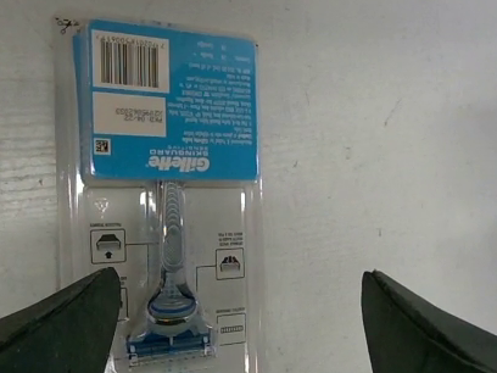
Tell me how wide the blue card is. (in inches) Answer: About 3.3 inches across.
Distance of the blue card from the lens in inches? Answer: 8.6 inches or so.
